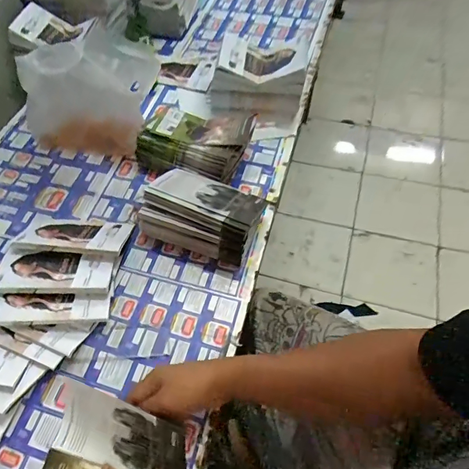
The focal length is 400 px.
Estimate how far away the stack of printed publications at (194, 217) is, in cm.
64.7
